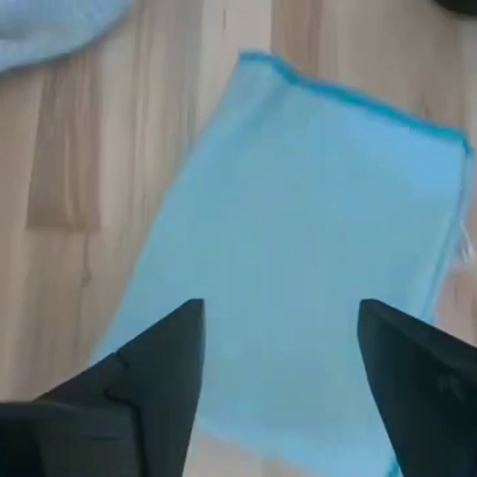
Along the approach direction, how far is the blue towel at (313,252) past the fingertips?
130 mm
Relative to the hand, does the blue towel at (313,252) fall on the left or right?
Right
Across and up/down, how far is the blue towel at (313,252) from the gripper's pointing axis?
Right by 30 mm and down by 36 mm
